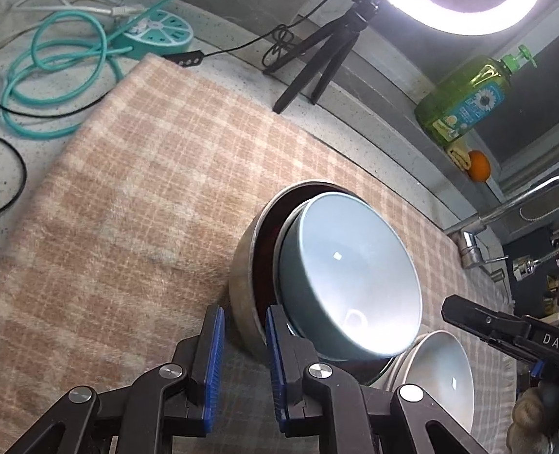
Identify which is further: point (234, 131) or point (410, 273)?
point (234, 131)

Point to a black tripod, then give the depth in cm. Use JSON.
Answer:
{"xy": [319, 53], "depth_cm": 34.8}

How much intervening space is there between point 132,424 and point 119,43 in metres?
0.40

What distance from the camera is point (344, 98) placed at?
46.9 cm

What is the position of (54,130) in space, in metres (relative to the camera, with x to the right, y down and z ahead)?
(-0.212, -0.096, 0.215)

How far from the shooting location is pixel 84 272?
16.6cm

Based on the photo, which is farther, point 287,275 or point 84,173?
point 84,173

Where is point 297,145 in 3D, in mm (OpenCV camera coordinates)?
(22, -96, 345)

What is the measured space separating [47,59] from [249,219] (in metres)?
0.29

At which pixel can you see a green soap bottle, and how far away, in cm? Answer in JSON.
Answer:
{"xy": [464, 98], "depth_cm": 42.2}

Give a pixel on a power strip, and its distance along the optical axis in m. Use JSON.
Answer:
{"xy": [163, 29], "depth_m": 0.322}

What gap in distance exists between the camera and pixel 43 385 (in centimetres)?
12.0

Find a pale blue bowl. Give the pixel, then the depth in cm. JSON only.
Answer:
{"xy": [346, 282], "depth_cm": 16.5}

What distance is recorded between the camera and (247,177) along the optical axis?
0.28 meters

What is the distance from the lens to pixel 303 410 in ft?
0.22

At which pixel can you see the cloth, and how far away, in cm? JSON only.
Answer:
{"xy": [134, 205], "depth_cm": 20.3}

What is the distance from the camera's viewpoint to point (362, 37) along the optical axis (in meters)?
0.48

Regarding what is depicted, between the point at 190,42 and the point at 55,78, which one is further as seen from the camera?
the point at 190,42

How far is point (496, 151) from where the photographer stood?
2.246ft

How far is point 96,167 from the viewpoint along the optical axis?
19.5cm

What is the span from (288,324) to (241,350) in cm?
7.2

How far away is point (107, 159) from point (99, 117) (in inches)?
1.67
